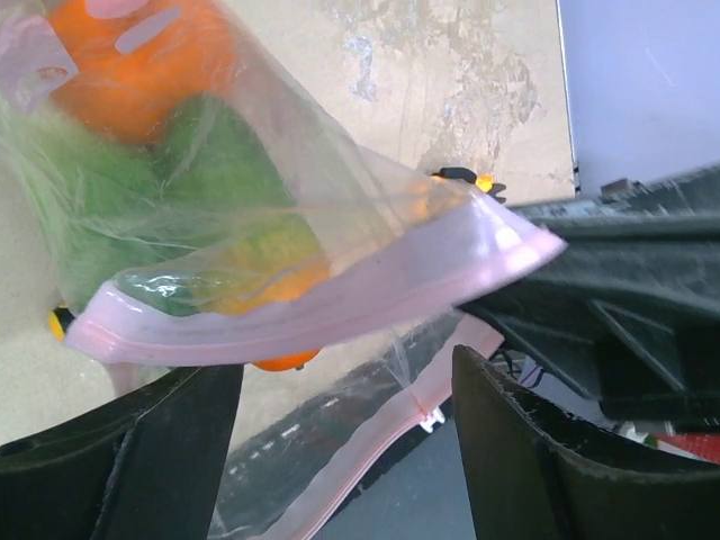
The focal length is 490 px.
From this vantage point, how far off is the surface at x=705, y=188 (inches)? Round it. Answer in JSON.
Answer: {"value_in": 4}
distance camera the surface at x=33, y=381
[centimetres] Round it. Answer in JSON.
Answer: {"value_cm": 31}
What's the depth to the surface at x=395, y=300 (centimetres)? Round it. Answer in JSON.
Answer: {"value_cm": 10}
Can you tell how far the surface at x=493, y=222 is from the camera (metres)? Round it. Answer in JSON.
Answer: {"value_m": 0.09}
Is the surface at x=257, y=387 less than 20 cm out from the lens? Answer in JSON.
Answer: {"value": false}
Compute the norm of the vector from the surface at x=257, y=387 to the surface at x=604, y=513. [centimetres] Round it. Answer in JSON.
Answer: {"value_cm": 38}
